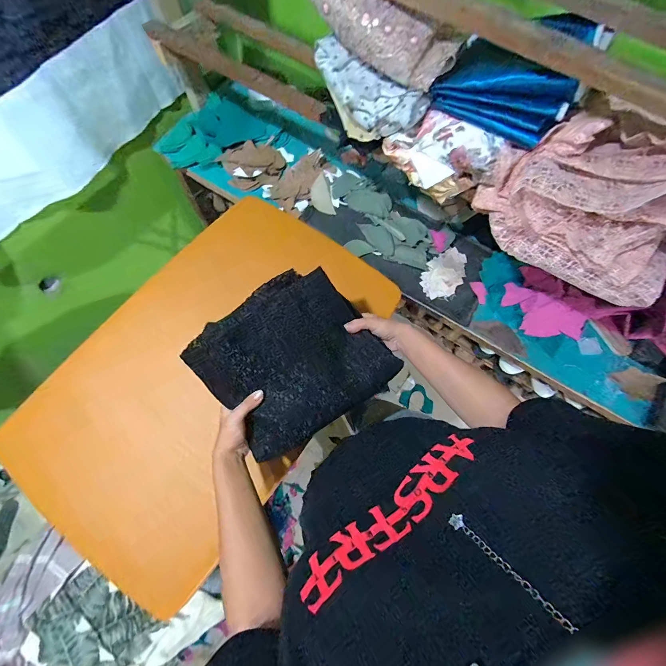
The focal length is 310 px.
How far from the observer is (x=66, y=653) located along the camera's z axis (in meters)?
0.56

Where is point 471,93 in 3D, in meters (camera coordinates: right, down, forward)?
(0.217, -0.375, 0.480)

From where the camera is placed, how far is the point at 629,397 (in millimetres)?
726

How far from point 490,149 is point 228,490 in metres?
0.66

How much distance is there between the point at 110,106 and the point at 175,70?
0.21 metres

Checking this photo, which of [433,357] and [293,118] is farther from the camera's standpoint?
[293,118]

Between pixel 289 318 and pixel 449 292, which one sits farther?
pixel 449 292

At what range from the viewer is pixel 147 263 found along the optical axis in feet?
4.09

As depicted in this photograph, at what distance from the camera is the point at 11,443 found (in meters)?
0.51

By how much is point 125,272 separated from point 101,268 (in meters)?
0.09

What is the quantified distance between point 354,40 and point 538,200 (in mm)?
381

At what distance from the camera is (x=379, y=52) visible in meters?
0.46

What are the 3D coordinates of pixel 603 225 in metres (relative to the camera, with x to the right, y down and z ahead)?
(0.428, -0.170, 0.485)

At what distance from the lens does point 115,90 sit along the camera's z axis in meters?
0.80

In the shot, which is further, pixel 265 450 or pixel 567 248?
pixel 567 248

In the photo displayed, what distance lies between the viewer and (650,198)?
41.9 centimetres

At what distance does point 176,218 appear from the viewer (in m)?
1.24

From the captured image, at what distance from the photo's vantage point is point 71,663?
1.822 ft

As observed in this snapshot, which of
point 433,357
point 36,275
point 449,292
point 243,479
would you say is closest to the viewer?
point 243,479

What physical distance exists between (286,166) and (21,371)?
117.2 centimetres

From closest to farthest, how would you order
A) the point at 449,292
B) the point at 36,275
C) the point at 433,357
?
the point at 433,357
the point at 449,292
the point at 36,275

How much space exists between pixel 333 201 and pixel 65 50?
676 mm

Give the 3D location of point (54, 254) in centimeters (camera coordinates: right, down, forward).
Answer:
(-86.3, -24.2, 95.2)
